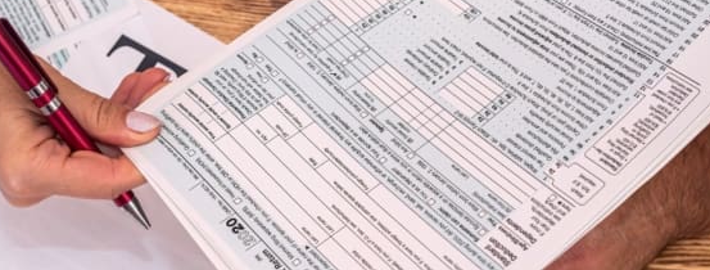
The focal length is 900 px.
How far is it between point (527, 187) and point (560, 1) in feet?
0.52

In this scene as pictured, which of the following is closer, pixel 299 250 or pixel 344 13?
pixel 299 250

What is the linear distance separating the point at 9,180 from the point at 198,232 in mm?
136

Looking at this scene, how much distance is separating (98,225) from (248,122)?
170 millimetres

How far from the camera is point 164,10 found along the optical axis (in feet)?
2.50

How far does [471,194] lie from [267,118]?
15 cm

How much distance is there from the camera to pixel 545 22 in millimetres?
657

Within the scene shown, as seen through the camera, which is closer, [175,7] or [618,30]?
[618,30]

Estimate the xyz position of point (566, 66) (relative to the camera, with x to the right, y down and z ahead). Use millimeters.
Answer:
(149, -48, 635)

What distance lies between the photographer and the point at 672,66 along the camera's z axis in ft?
2.05

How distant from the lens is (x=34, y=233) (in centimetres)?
70

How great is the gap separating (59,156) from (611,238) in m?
0.39

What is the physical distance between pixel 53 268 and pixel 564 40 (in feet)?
1.37

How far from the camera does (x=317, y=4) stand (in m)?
0.67

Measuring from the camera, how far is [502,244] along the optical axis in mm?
567

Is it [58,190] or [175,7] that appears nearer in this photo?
[58,190]

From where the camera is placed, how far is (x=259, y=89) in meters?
0.63

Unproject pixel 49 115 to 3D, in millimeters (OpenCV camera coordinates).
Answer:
(-203, -13, 591)

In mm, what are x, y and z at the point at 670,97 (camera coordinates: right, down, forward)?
(213, -26, 613)

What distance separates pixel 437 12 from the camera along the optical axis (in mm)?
670

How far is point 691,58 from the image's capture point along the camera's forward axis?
63 centimetres
